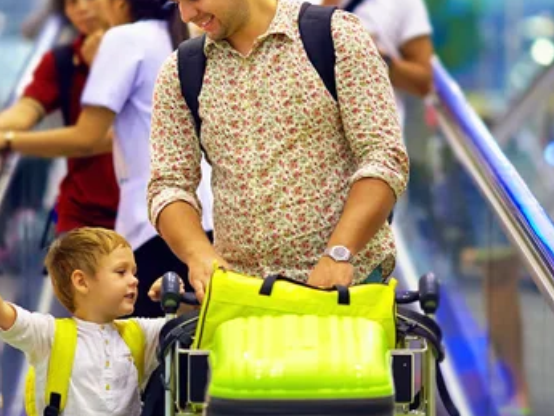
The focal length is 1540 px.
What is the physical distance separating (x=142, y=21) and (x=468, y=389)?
227 centimetres

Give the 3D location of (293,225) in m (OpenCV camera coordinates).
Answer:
(0.04, 0.04, 3.80)

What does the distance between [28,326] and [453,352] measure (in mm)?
3149

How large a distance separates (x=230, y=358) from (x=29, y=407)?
0.96 m

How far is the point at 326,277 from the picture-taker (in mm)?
3582

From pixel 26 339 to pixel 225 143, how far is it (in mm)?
708

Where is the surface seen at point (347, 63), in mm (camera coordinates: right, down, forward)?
(176, -360, 3826)

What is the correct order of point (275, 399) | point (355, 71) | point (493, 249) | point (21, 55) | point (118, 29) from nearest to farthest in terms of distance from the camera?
point (275, 399)
point (355, 71)
point (118, 29)
point (493, 249)
point (21, 55)

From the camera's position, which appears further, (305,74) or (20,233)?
(20,233)

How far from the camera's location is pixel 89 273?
3933 mm

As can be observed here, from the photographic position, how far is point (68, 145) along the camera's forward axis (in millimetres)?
5104

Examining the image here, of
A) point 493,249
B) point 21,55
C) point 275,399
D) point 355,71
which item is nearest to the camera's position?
point 275,399

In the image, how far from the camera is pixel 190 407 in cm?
360

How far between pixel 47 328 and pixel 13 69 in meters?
11.2

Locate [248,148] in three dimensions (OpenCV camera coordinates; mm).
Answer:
(-72, -148, 3838)

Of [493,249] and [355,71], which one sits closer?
[355,71]

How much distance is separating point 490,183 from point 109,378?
172 cm

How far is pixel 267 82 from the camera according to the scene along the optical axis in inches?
151

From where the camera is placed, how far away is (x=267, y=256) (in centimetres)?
383

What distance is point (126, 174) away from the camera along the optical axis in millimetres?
4916

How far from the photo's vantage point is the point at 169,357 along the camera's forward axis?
11.9ft

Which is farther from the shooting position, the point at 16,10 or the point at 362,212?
the point at 16,10

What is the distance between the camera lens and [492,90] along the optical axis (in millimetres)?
18889
